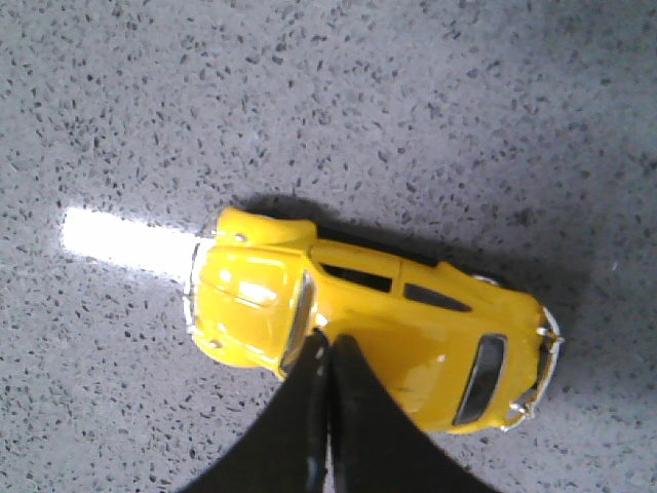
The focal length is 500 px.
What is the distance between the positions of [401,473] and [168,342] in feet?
0.424

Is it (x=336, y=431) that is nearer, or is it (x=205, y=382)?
(x=336, y=431)

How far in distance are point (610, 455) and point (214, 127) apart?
0.165m

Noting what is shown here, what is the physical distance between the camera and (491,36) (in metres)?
0.149

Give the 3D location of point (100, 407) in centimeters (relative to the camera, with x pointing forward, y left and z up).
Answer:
(18.5, 8.4, -6.2)

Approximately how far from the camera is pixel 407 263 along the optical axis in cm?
13.4

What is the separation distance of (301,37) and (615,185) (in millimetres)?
105

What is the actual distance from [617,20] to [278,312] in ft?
0.414

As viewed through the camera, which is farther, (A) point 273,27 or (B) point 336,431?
(A) point 273,27

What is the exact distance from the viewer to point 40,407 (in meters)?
0.188

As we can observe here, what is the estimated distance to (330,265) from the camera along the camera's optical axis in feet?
0.433

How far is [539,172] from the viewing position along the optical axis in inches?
6.02

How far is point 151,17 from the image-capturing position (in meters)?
0.161

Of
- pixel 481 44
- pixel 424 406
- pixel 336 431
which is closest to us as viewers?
pixel 336 431

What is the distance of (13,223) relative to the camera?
0.584 feet

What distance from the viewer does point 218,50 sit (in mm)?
160

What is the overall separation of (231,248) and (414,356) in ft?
0.189

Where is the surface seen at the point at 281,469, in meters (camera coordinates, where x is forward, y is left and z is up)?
(0.067, 0.007, -0.031)

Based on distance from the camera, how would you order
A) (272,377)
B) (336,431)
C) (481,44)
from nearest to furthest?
1. (336,431)
2. (481,44)
3. (272,377)

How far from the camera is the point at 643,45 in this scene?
0.144 metres

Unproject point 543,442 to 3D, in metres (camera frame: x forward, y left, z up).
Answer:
(0.165, -0.069, -0.067)

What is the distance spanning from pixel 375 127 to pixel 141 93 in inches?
3.04

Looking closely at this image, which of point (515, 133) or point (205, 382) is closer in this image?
point (515, 133)
